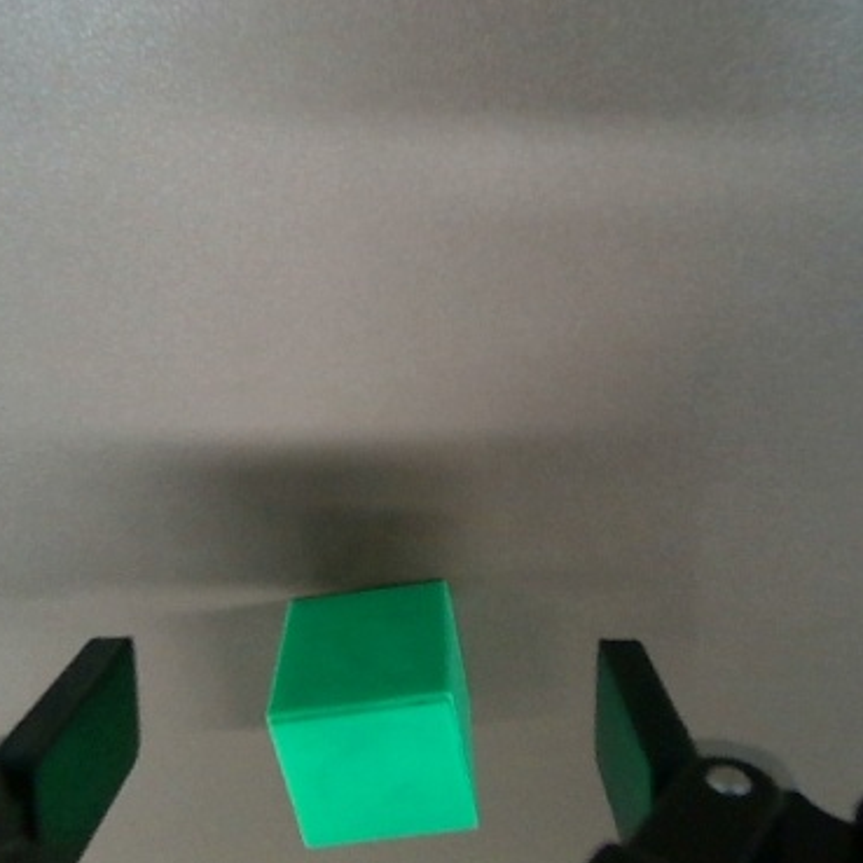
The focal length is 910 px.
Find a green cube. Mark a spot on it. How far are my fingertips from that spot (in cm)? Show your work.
Where the fingertips would meet: at (366, 708), depth ≈ 16.4 cm
Green cube: at (373, 723), depth ≈ 15.3 cm
Ahead = object depth − fingertip depth = 15.3 − 16.4 = -1.1 cm
Right of the fingertips ≈ 0.2 cm
Down from the fingertips ≈ -0.1 cm
Distance = √(ahead² + right² + down²) = √((-1.1)² + 0.2² + (-0.1)²) = 1.1 cm
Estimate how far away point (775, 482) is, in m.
0.17
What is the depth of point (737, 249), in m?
0.16
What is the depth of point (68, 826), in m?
0.13
